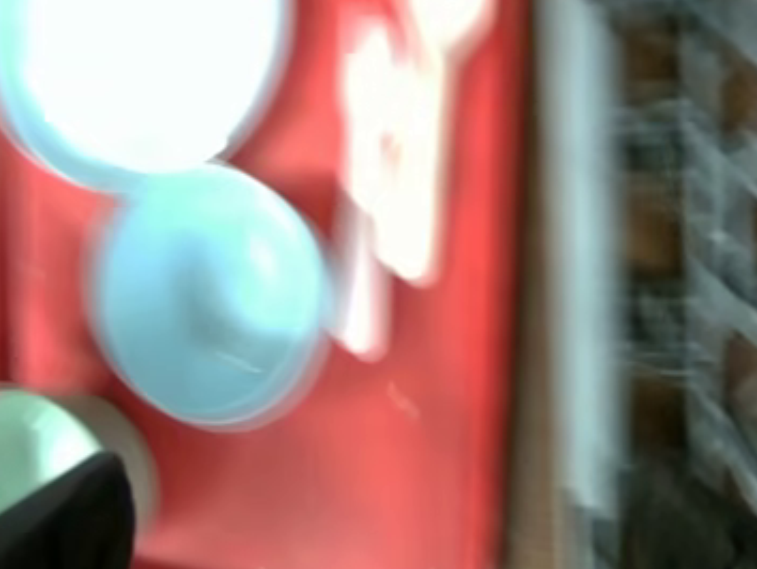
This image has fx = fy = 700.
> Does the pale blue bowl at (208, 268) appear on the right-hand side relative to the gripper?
no
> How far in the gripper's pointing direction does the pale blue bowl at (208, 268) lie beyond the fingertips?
24.9 cm
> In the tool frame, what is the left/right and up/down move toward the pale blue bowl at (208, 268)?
9.2 cm to the left and 9.7 cm down
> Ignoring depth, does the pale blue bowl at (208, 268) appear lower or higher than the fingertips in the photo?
higher
